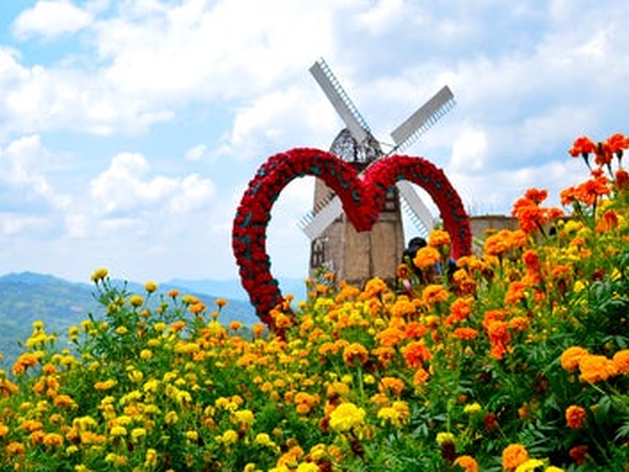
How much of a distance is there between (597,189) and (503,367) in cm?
164

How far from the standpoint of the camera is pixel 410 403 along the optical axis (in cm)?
452

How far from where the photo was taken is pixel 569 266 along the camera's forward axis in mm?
4674

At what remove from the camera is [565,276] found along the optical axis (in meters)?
4.46

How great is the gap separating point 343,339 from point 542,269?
6.19 feet

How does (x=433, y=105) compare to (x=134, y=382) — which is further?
(x=433, y=105)

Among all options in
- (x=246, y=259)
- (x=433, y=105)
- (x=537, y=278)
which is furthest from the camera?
(x=433, y=105)

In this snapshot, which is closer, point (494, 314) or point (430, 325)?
point (494, 314)

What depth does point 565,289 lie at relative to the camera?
4.45 m

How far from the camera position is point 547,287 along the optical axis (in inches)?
183

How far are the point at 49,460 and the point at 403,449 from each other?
7.26ft

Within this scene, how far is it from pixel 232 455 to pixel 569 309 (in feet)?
6.86

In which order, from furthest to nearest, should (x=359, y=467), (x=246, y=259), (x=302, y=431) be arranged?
(x=246, y=259) > (x=302, y=431) > (x=359, y=467)

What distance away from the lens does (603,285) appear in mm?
4105

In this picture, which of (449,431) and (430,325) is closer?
(449,431)

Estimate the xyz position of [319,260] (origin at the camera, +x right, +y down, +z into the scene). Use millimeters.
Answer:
(105, 518, 19990)

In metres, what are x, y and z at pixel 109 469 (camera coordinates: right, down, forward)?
(-1.08, 1.23, 5.00)

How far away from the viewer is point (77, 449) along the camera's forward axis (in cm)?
527

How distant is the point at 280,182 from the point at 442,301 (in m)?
5.55

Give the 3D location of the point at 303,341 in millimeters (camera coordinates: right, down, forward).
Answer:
(-82, 786, 7183)

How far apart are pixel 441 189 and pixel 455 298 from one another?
8634 millimetres

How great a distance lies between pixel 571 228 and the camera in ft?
17.2

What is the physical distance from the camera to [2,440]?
5527 millimetres
